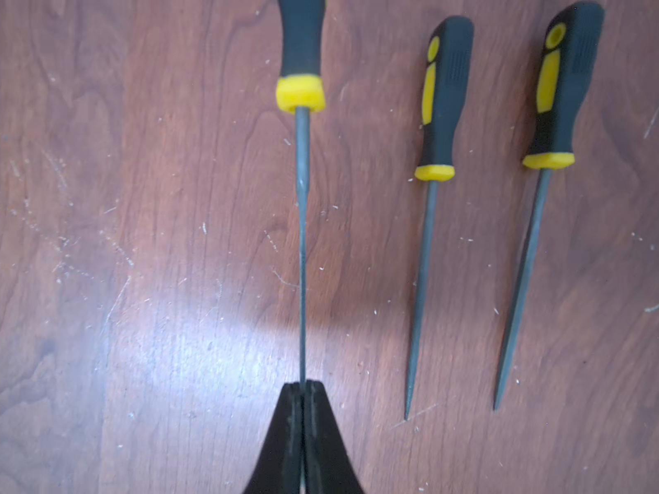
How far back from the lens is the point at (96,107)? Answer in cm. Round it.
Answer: around 12 centimeters
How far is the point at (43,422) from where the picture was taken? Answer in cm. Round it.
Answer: around 13 centimeters
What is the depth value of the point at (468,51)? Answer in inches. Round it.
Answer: around 4 inches
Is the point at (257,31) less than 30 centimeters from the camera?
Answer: yes
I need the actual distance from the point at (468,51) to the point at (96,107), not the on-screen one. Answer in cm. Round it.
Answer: around 16 centimeters
